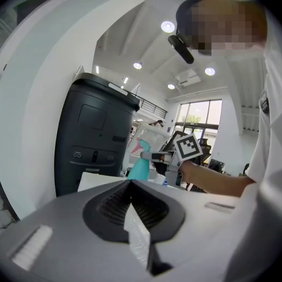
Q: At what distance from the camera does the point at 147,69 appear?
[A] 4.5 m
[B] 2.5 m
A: [A] 4.5 m
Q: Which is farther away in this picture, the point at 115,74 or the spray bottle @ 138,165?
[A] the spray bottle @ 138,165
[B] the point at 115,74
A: [B] the point at 115,74
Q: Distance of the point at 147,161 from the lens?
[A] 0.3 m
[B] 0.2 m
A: [A] 0.3 m
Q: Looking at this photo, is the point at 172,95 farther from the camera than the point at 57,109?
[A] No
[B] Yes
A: [B] Yes
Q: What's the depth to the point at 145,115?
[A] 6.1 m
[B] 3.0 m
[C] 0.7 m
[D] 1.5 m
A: [A] 6.1 m
